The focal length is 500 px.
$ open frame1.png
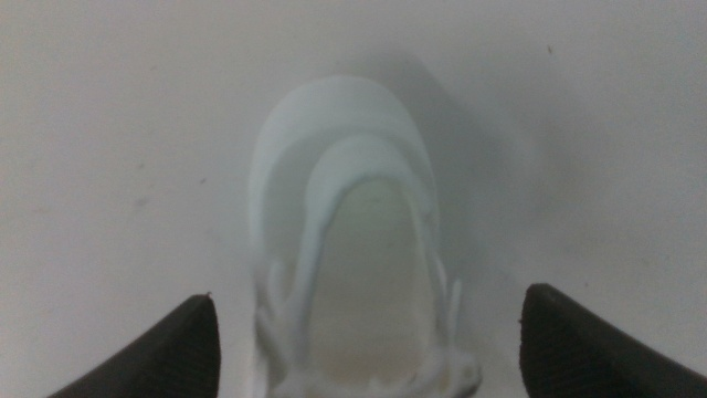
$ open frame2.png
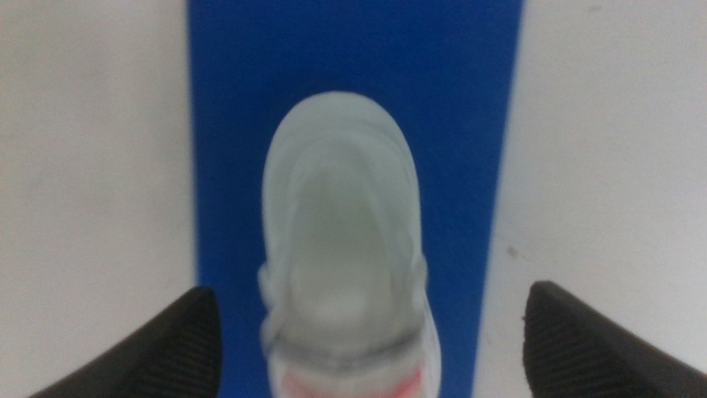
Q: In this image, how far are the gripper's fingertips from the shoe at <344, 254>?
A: Around 0.042 m, I'd say.
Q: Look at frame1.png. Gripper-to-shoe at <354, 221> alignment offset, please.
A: Just 0.005 m to the left and 0.016 m up.
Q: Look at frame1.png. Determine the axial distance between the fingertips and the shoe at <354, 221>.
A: 0.023 m along the approach axis.
